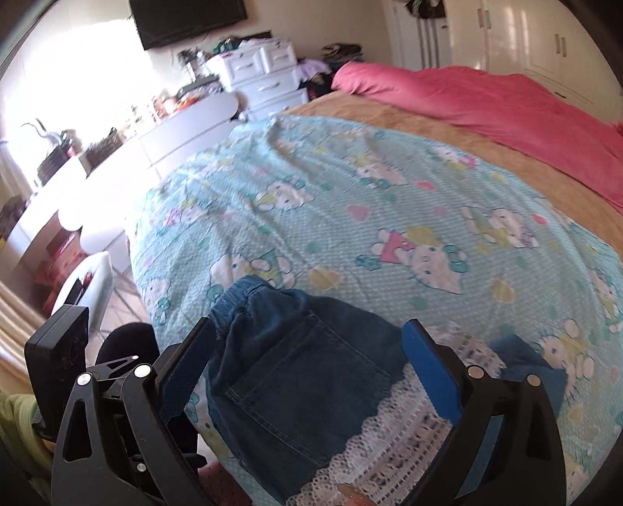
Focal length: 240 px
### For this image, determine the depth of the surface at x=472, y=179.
Estimated at 12.9 inches.

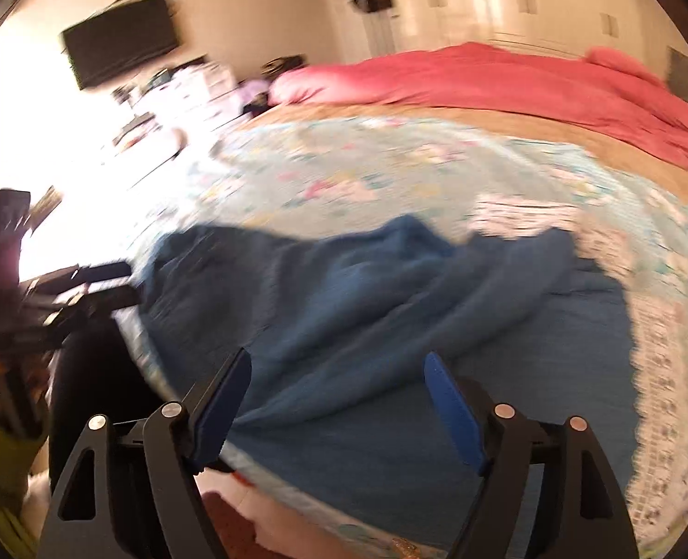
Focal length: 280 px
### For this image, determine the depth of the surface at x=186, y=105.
Estimated at 46.8 inches.

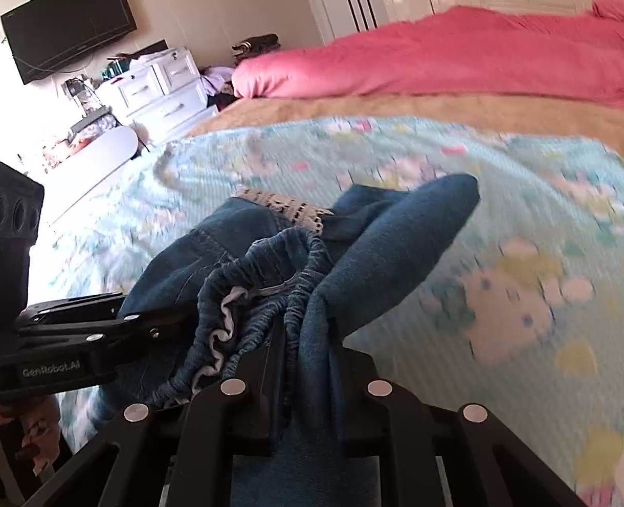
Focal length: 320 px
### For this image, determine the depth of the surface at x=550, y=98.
Estimated at 16.9 inches.

